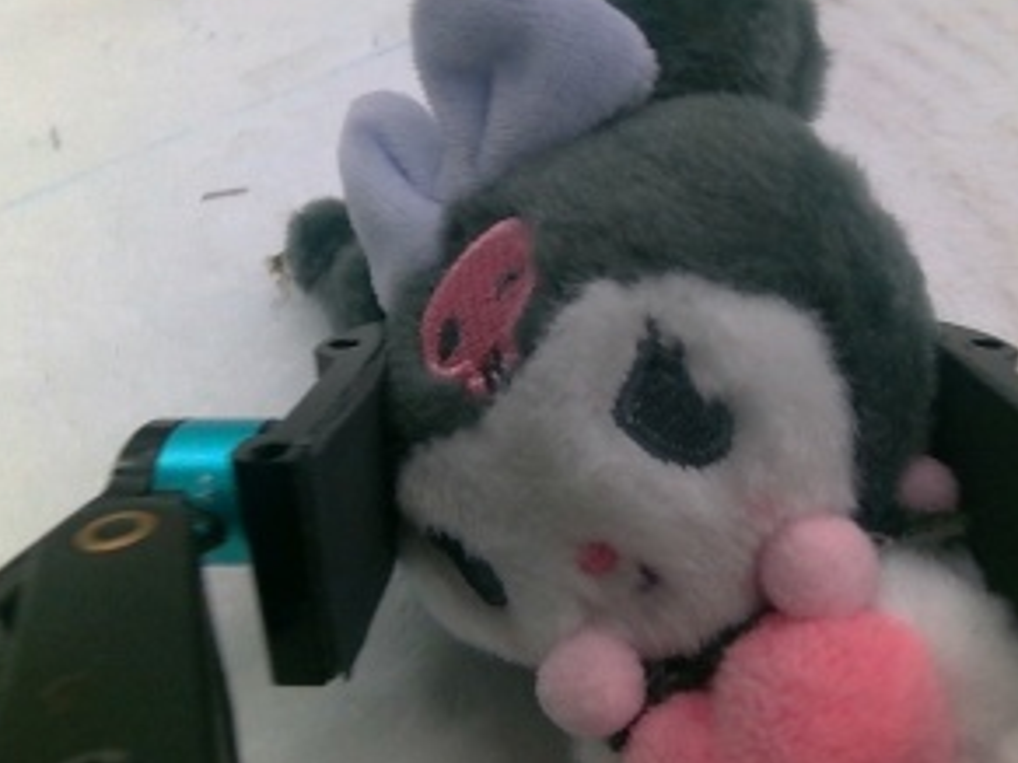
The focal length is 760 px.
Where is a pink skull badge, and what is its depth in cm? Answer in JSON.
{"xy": [477, 302], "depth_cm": 7.9}
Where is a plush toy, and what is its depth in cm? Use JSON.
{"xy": [669, 453], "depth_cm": 7.3}
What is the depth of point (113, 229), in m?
0.138
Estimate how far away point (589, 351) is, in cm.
7.3
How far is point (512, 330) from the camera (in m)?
0.076
